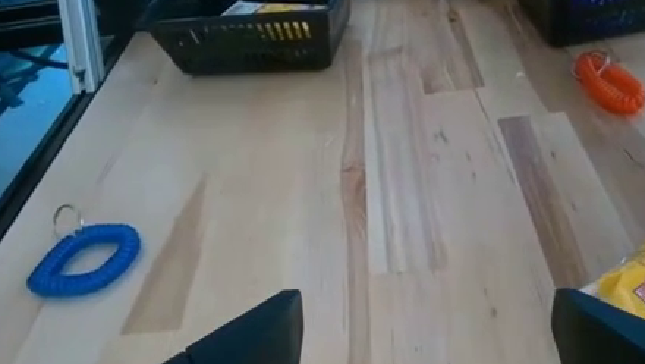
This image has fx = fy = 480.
If the orange coil seen at (614, 90) slid into the blue coil seen at (52, 284), which way would the blue coil seen at (52, 284) get knocked from the camera's view, right or left?
(A) right (B) left
Answer: B
Reading the image from right to left, which do you come to first, the orange coil seen at (614, 90) or the blue coil seen at (52, 284)?
(A) the orange coil (B) the blue coil
Answer: A
Would cropping away the right half of the photo leave the part of the basket seen at (214, 43) in it?
(A) no (B) yes
Answer: B
